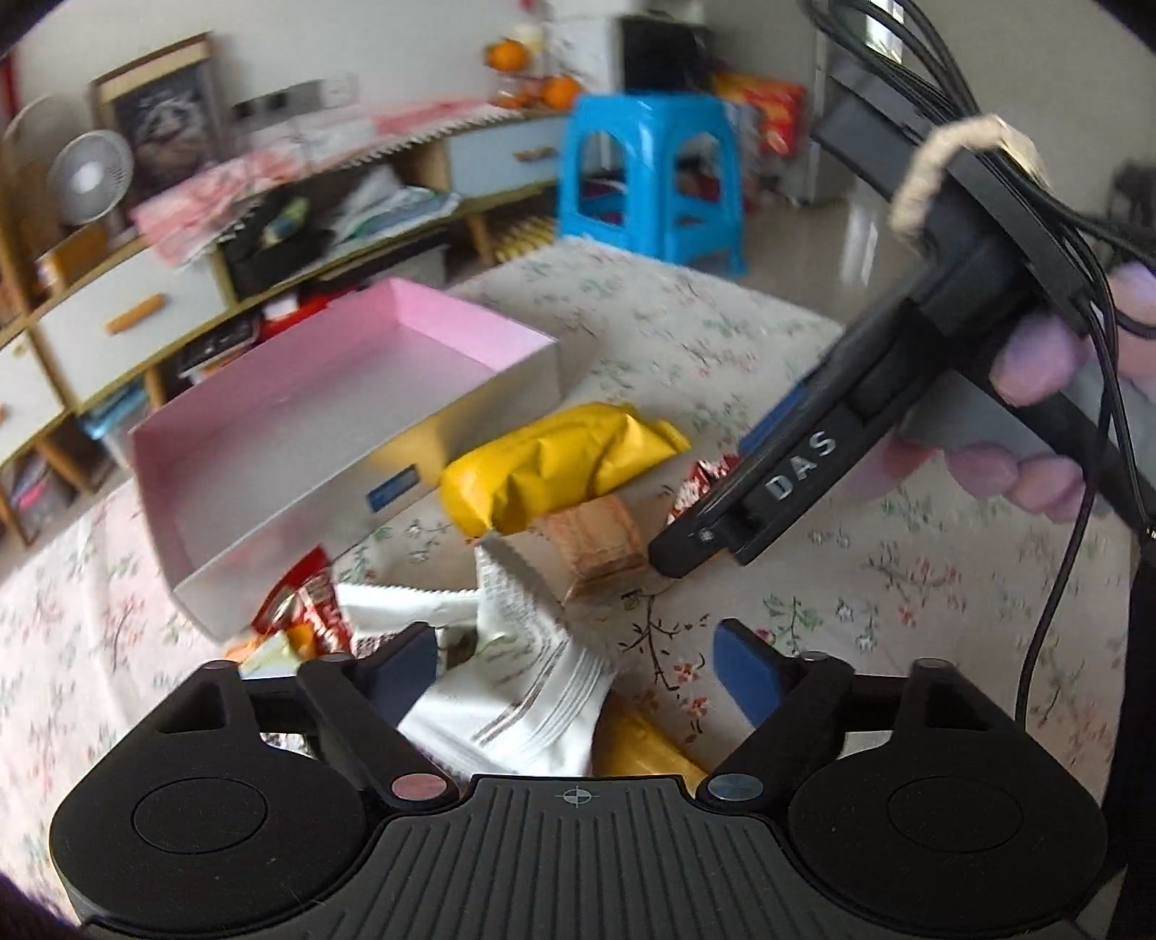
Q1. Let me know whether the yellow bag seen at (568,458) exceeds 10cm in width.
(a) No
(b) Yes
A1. a

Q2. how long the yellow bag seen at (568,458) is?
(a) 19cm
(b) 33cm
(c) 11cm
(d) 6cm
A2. c

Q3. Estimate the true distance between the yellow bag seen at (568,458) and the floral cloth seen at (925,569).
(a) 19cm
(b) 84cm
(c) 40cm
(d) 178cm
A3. a

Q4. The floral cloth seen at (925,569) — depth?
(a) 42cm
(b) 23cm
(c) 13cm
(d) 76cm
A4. b

